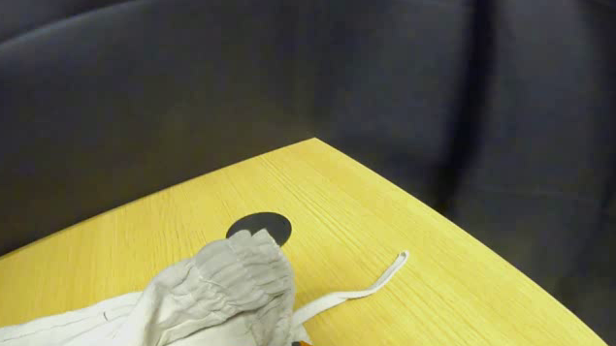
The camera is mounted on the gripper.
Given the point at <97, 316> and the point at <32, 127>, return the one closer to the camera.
point at <97, 316>
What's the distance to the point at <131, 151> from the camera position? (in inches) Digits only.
10.9
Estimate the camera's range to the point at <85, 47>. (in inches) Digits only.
7.3
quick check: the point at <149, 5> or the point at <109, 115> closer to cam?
point at <149, 5>
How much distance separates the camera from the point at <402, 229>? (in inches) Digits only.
10.6
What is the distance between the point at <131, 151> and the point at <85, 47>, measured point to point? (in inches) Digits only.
5.2
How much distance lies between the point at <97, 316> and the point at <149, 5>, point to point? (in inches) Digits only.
11.0
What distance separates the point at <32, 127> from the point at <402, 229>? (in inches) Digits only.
13.9
